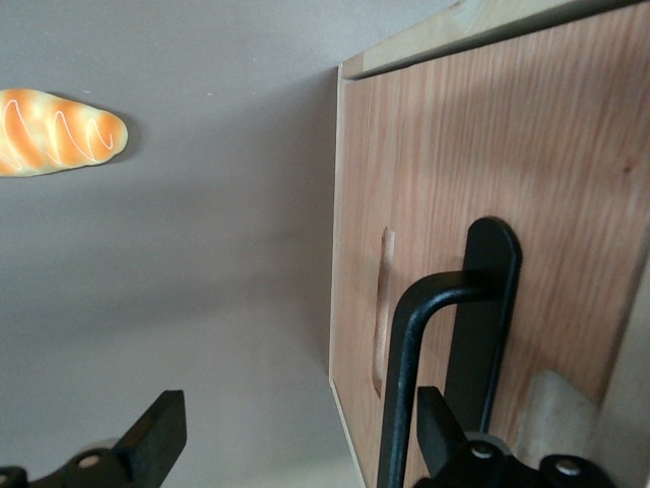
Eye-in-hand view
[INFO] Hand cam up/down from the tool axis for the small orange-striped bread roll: up
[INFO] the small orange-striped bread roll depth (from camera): 29.4 cm
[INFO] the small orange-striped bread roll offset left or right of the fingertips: 19.1 cm to the left
